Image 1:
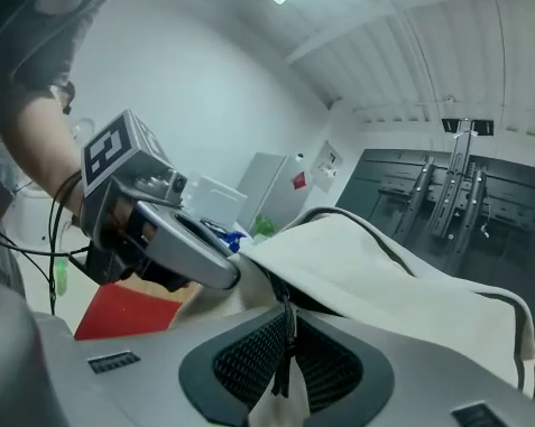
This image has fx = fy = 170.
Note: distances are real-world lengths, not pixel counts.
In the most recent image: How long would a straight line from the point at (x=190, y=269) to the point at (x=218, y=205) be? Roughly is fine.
About 91 centimetres.
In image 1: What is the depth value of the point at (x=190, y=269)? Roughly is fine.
About 13 centimetres.
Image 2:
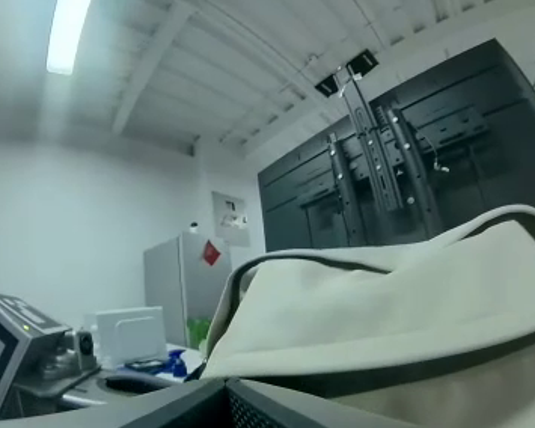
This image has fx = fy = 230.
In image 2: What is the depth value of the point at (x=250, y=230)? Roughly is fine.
About 271 centimetres.
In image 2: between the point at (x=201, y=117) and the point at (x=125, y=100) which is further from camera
The point at (x=201, y=117).
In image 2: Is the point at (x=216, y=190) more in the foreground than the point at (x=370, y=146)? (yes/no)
No.
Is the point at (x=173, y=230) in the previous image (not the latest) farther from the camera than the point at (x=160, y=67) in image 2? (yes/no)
No.
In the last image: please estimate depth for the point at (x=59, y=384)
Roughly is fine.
About 8 centimetres.
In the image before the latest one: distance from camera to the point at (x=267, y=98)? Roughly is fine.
About 184 centimetres.
